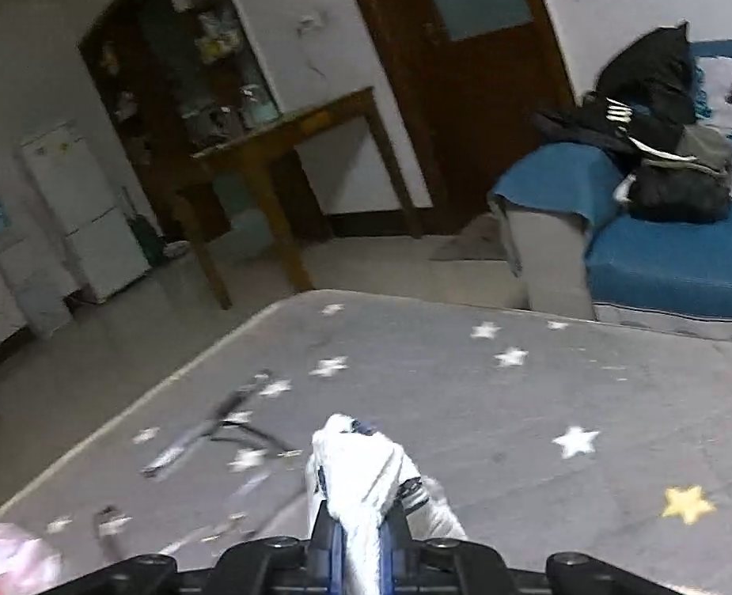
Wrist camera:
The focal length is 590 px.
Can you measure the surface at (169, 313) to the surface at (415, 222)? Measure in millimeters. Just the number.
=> 1539
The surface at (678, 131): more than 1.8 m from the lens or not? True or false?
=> false
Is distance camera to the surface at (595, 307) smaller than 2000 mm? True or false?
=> true
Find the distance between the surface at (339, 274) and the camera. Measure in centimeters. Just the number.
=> 285.5
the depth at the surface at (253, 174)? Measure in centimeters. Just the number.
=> 229.2
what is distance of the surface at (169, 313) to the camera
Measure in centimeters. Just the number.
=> 337.0
